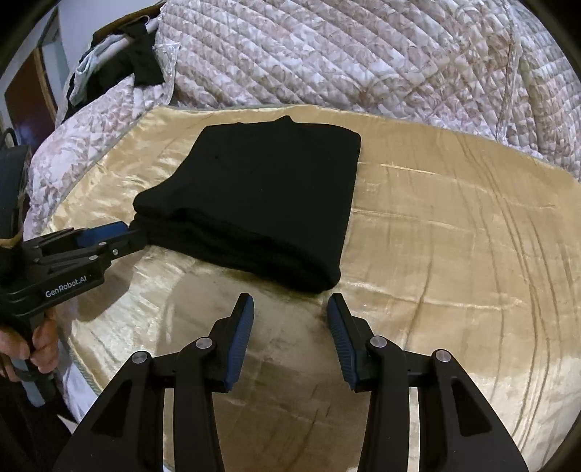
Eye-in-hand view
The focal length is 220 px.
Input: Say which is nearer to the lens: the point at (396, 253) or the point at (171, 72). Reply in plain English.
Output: The point at (396, 253).
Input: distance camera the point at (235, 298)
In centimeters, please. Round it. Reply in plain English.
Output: Maybe 13 cm.
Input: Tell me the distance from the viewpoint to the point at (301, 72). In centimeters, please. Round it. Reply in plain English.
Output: About 33 cm from the camera.
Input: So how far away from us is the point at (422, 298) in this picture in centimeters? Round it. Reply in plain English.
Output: Around 11 cm.
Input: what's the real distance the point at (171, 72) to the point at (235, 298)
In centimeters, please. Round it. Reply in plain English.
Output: approx 58 cm
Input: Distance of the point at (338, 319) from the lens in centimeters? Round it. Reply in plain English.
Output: 10 cm.
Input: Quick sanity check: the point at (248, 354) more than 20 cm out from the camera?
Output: no
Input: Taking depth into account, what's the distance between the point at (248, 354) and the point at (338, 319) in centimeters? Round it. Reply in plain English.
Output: Approximately 5 cm.
